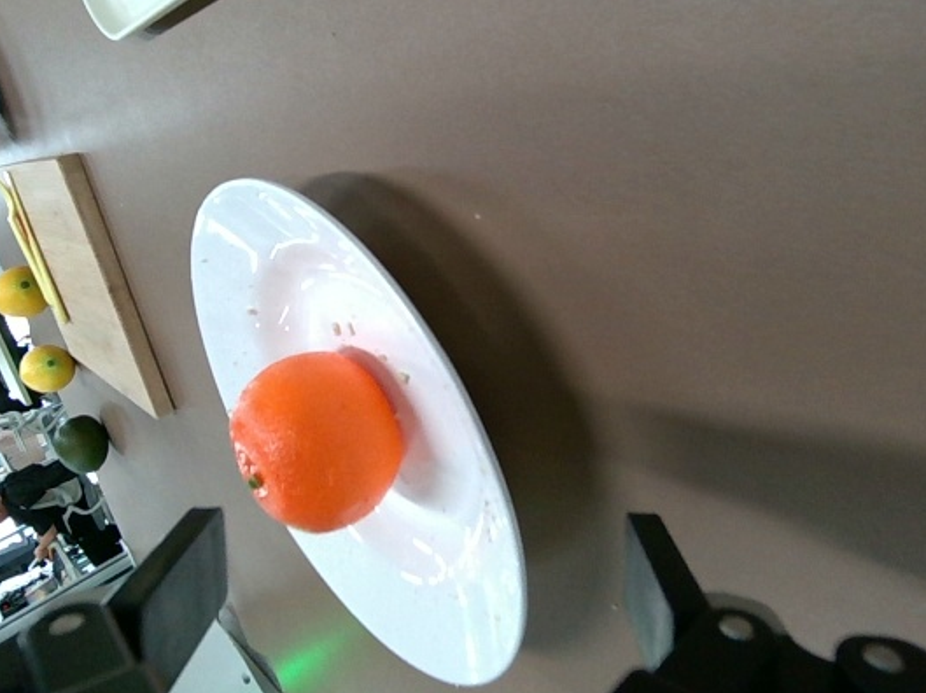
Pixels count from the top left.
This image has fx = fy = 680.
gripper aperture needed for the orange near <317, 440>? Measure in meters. 0.065 meters
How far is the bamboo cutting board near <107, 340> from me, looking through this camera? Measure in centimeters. 62.2 centimeters
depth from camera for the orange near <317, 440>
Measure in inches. 10.0 inches
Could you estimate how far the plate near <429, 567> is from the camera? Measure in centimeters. 30.2 centimeters
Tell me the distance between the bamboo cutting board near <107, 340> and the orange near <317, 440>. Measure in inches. 18.2 inches
